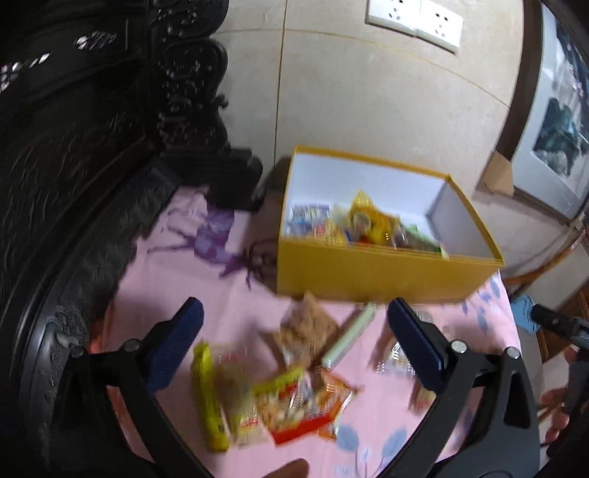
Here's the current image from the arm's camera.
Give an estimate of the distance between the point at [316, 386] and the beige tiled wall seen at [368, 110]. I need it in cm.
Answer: ~42.1 cm
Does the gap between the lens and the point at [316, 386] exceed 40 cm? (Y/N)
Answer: N
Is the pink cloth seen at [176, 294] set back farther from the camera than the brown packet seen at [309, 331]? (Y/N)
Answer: Y
